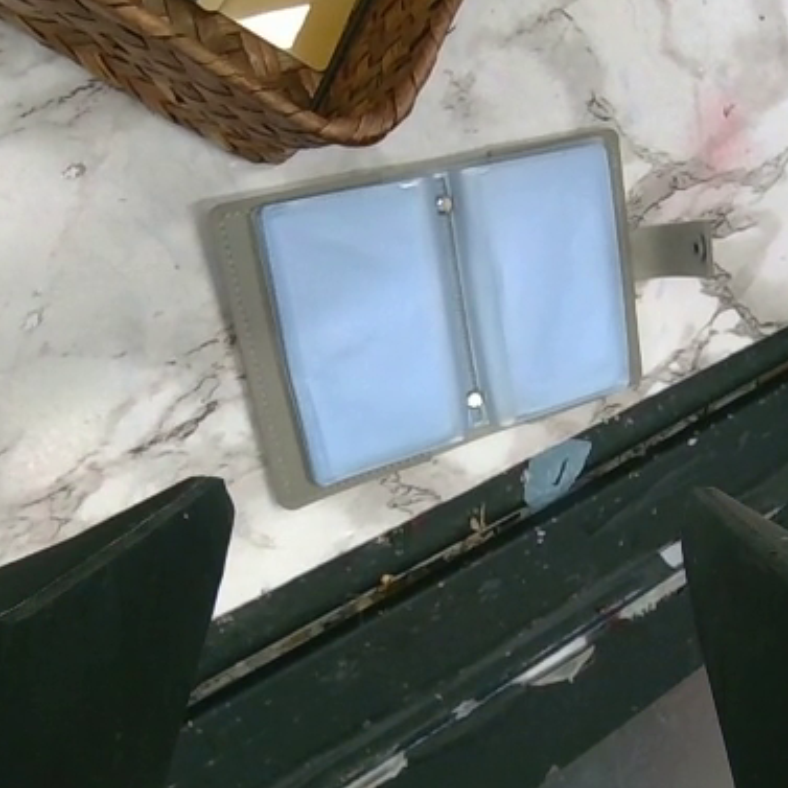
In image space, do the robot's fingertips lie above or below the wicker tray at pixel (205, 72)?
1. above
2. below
2
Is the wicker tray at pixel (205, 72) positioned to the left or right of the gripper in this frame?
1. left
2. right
1
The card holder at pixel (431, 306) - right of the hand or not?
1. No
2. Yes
1
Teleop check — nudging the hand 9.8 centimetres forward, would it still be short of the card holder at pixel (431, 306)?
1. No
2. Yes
2
